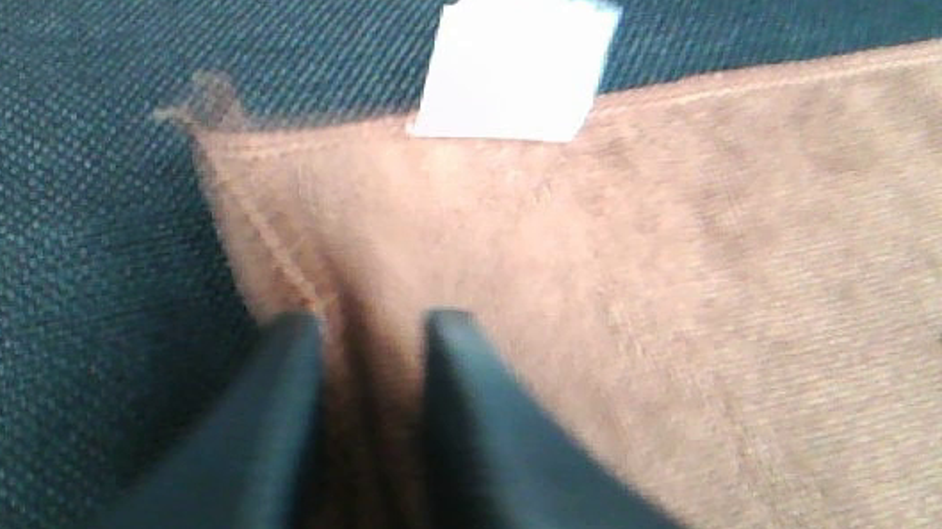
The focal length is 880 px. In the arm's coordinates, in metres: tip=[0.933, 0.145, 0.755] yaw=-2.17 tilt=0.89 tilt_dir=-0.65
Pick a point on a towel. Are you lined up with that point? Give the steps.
Towel: pixel (659, 273)
Where the gripper would land if it went straight down: (362, 392)
Offset right in the image ~ 0.052 m
Offset up in the image ~ 0.025 m
Image right, in the arm's axes = (cos(yaw), sin(yaw)) = (cos(-2.17), sin(-2.17)) = (-0.564, -0.826)
Image up, in the arm's axes = (-sin(yaw), cos(yaw)) = (0.826, -0.564)
Move = offset right * image right + offset up * image up = 0.052 * (-0.564, -0.826) + 0.025 * (0.826, -0.564) = (-0.009, -0.057) m
New position = tip + move = (0.933, 0.145) + (-0.009, -0.057) = (0.924, 0.088) m
Distance to move = sqrt((-0.009)**2 + (-0.057)**2) = 0.058 m
Lined up (within 0.02 m)? 0.058 >= 0.02, so no
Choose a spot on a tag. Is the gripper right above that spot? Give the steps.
Tag: pixel (515, 50)
Where the gripper would land if it went straight down: (362, 392)
Offset right in the image ~ 0.031 m
Offset up in the image ~ 0.072 m
Image right, in the arm's axes = (cos(yaw), sin(yaw)) = (cos(-2.17), sin(-2.17)) = (-0.564, -0.826)
Image up, in the arm's axes = (-sin(yaw), cos(yaw)) = (0.826, -0.564)
Move = offset right * image right + offset up * image up = 0.031 * (-0.564, -0.826) + 0.072 * (0.826, -0.564) = (0.042, -0.066) m
New position = tip + move = (0.933, 0.145) + (0.042, -0.066) = (0.975, 0.079) m
Distance to move = sqrt(0.042**2 + (-0.066)**2) = 0.078 m
Lined up (within 0.02 m)? 0.078 >= 0.02, so no
